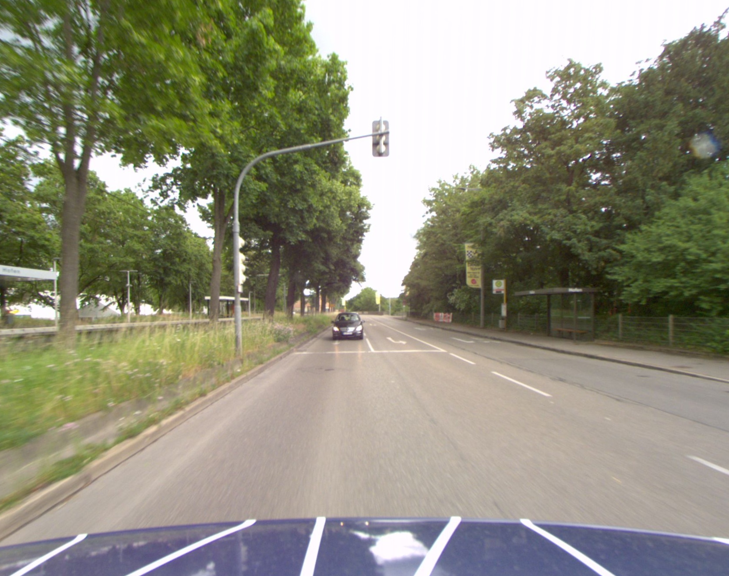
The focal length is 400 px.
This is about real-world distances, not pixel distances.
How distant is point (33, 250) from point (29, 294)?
6.35m

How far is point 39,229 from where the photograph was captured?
21.5 metres

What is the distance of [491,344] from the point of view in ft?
66.7

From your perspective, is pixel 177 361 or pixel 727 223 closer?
pixel 177 361

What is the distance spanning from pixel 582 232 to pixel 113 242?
33386 millimetres

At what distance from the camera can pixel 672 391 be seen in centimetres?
888

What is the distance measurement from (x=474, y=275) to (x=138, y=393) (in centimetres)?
3067

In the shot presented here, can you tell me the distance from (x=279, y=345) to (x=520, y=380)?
9.29 meters

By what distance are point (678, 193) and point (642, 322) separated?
5.17 metres

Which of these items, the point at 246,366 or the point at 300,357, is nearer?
the point at 246,366

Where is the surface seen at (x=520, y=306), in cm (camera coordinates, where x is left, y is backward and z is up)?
(-1036, -2838, -135)

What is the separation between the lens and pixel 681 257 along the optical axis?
575 inches

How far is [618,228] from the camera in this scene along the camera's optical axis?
60.7 ft

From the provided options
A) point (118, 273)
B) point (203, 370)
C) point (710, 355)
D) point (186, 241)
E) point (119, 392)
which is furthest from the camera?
point (186, 241)

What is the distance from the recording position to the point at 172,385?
6.25m

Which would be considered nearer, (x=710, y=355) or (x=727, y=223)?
(x=710, y=355)

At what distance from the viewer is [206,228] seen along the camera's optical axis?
72.7 feet

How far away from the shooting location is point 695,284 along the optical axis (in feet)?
44.6

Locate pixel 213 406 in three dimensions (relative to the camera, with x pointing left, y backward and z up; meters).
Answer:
(2.72, -6.70, -2.12)

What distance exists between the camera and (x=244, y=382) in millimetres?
8729

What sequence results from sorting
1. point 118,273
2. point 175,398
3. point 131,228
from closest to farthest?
1. point 175,398
2. point 118,273
3. point 131,228

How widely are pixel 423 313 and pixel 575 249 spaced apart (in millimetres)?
43289

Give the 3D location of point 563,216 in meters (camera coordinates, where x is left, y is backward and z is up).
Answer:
(-8.93, -19.71, 3.21)
